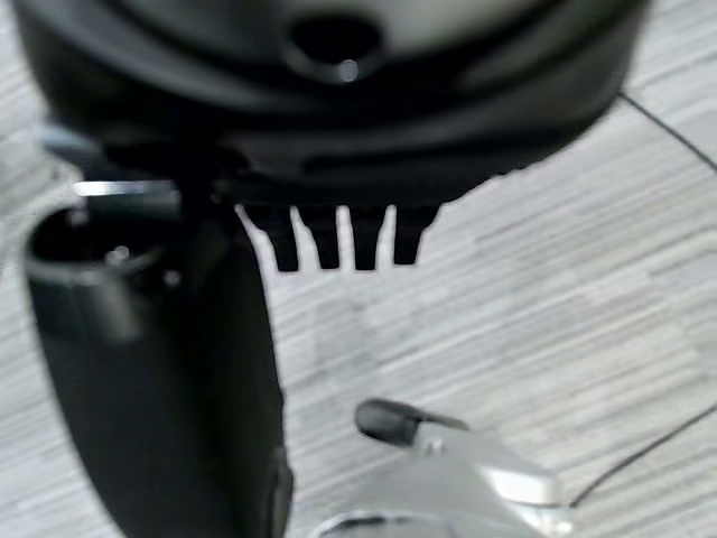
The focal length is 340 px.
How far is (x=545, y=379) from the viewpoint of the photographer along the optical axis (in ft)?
1.950

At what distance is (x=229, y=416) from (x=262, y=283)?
0.032m

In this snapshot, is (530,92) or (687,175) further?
(687,175)

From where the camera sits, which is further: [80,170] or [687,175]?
[687,175]

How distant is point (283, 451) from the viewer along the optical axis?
0.115 m

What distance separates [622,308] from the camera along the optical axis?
0.591 m

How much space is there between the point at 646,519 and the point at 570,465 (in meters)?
0.150

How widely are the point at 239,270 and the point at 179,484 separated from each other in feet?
0.149

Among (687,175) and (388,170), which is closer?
(388,170)

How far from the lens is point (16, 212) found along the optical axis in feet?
2.490

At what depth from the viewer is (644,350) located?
58.2 centimetres

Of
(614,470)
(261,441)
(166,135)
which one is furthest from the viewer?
(614,470)

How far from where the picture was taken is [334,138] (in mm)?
51

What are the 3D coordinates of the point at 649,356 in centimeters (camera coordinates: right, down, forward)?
(50.2, 13.0, 58.0)

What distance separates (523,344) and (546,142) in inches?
24.39

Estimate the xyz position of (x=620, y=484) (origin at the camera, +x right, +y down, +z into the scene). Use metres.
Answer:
(0.446, 0.346, 0.571)

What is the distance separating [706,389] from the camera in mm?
560

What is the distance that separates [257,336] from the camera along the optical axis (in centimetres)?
8.1

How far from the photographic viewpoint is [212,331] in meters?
0.064

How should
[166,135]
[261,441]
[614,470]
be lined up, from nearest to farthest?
[166,135], [261,441], [614,470]

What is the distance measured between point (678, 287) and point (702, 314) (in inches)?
2.31

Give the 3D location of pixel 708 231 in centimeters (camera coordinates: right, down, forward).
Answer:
(61.5, -8.8, 58.4)

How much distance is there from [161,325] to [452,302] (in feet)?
1.992
